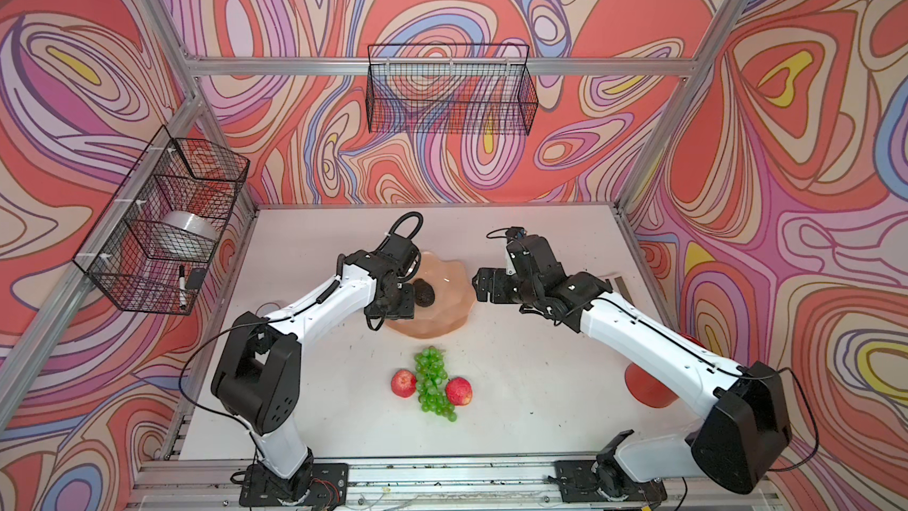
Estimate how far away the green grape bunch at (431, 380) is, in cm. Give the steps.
Edge pixels: (424, 347), (438, 413)
Physical span ≈ 13.9 cm
Apparent span = √((438 − 424)² + (413 − 347)²) = 67 px
Focal length ≈ 390 px
Depth = focal length × physical span ÷ apparent span = 390 × 13.9 ÷ 67 = 80.9 cm
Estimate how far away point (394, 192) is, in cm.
124.3
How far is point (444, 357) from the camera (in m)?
0.912
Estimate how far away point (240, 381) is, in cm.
47.5
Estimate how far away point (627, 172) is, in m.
1.202
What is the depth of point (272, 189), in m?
1.220
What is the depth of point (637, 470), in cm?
61.5
